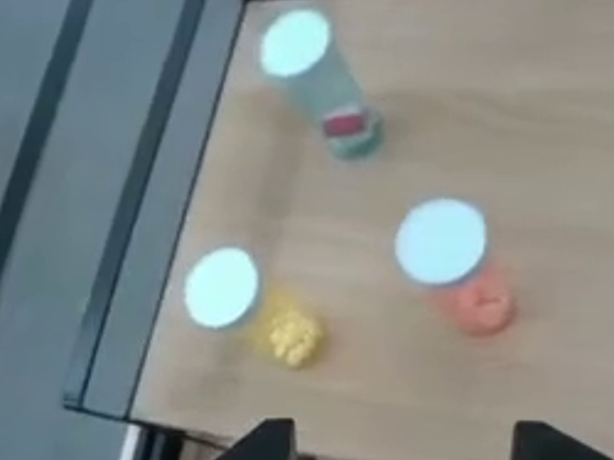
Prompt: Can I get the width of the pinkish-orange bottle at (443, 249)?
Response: about 2.0 cm

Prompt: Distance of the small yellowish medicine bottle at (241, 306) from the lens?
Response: about 24.5 cm

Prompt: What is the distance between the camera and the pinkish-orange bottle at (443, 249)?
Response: about 22.5 cm

